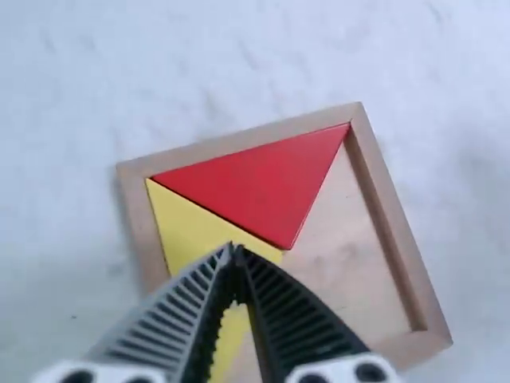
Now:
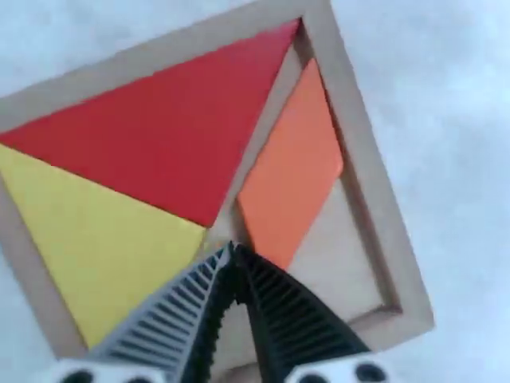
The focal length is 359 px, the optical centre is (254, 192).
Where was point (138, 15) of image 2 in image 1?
[246, 113]
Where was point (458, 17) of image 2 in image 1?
[444, 131]
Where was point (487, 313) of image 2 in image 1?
[489, 342]
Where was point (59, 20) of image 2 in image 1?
[197, 111]
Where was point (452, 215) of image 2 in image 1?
[454, 262]
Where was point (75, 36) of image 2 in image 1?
[206, 122]
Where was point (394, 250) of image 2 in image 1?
[417, 280]
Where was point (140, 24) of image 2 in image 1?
[247, 118]
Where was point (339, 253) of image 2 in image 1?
[376, 281]
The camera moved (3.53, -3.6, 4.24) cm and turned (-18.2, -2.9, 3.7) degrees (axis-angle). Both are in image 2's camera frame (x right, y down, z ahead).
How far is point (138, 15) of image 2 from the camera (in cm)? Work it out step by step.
Same point in image 1: (246, 113)
Lens distortion: small
Corrected for the turn = (246, 113) rotated by (18.2, 2.9, -3.7) degrees = (255, -20)
Shift in x = 255 − 138 = 117 px
Pixels from centre = 255 − 254 = 1 px
Depth = (focal length × move right − pixels from centre × move ahead) ÷ shift = (359 × 3.53 − 1 × 4.24) ÷ 117 = (1267.27 − 4.24) ÷ 117 = 1263.03 ÷ 117 = 10.8 cm
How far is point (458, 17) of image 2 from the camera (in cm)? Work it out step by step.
Same point in image 1: (444, 131)
Lens distortion: small
Corrected for the turn = (444, 131) rotated by (18.2, 2.9, -3.7) degrees = (484, -17)
Shift in y = -17 − 17 = -34 px
Pixels from centre = -17 − 192 = -209 px
Depth = (focal length × move down − pixels from centre × move ahead) ÷ shift = (359 × (-3.6) − (-209) × 4.24) ÷ (-34) = (-1292.4 − (-886.16)) ÷ (-34) = -406.24 ÷ (-34) = 11.9 cm
